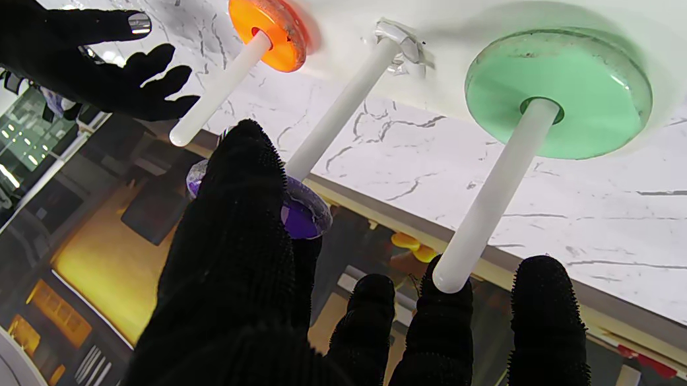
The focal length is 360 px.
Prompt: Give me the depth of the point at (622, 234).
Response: 24.7 cm

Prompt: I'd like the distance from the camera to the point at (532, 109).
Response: 12.8 cm

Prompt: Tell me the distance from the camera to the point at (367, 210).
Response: 73.7 cm

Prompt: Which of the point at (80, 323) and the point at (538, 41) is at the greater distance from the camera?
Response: The point at (80, 323)

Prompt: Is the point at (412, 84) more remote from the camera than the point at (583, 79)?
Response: Yes

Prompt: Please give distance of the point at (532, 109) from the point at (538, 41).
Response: 2.4 cm

